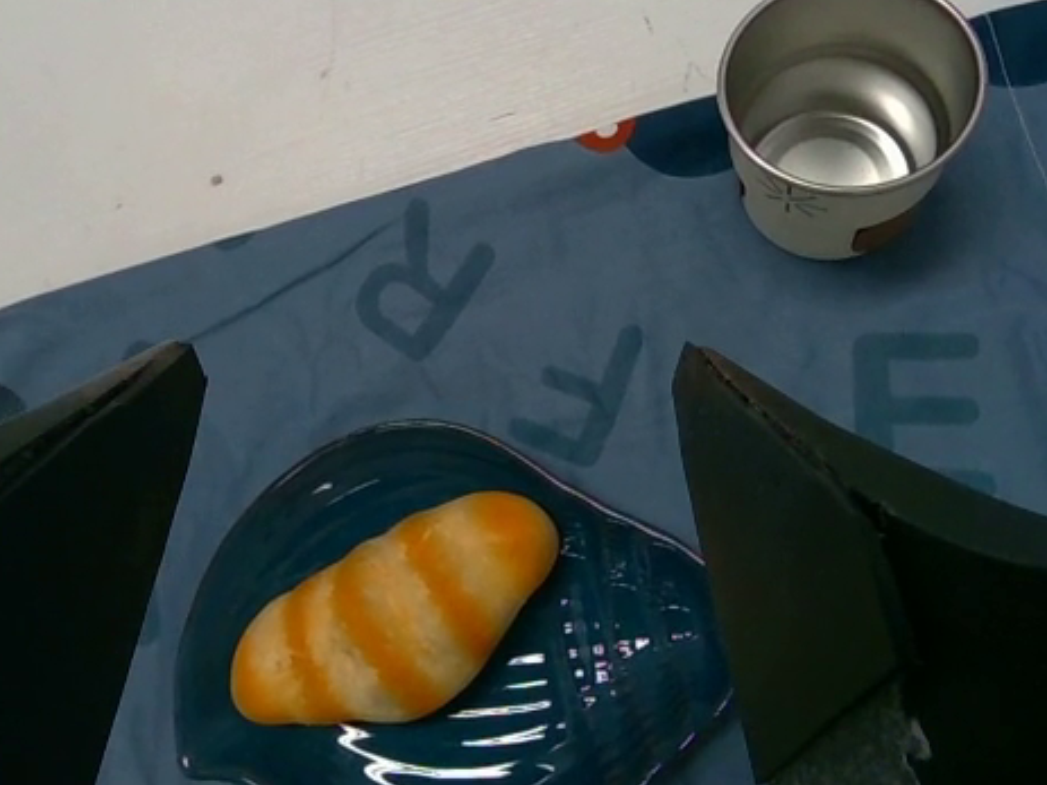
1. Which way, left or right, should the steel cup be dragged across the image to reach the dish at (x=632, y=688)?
left
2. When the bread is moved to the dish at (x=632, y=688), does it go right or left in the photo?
right
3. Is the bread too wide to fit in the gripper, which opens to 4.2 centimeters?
yes
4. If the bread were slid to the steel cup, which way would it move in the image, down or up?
up
